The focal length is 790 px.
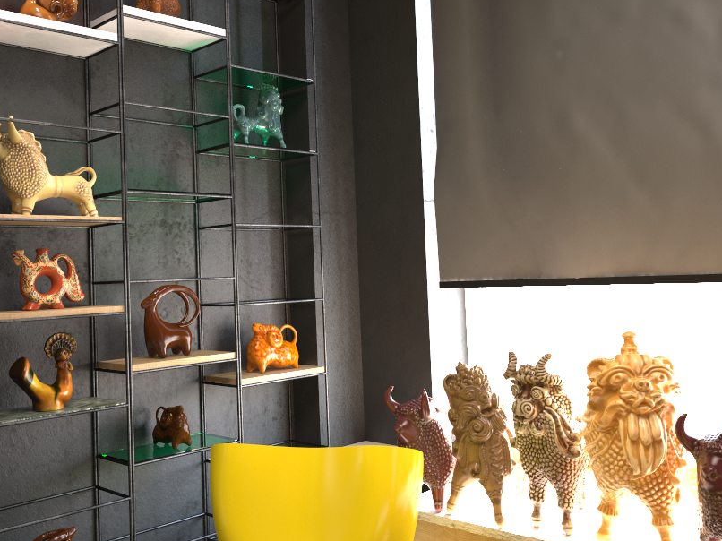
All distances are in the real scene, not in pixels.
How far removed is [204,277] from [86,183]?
772 millimetres

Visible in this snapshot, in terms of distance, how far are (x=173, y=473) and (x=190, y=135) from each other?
4.75 feet

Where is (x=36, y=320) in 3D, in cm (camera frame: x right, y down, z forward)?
(-110, 17, 269)

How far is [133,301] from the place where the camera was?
128 inches

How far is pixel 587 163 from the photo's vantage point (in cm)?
304

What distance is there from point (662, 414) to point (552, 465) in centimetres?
43

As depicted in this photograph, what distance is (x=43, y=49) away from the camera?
9.79 ft

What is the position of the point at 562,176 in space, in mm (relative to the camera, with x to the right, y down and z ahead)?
(790, -368, 3103)

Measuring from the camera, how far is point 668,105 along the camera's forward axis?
2838mm

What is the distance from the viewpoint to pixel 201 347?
347 centimetres

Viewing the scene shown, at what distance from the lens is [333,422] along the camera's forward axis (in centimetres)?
379

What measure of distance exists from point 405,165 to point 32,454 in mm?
1989

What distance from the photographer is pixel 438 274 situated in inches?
145

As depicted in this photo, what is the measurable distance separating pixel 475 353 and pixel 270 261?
1072 millimetres

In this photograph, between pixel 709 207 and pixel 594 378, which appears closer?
pixel 594 378

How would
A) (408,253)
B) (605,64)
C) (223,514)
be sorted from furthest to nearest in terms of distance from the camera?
(408,253)
(605,64)
(223,514)

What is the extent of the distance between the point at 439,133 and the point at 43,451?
82.5 inches

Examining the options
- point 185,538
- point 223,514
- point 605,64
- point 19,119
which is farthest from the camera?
point 185,538

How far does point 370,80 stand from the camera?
385 cm

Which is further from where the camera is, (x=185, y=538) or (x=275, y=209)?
(x=275, y=209)

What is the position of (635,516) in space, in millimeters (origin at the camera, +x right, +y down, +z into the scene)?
(921, 823, 2702)

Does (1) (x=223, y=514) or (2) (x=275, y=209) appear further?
(2) (x=275, y=209)

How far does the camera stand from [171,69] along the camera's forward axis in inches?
134
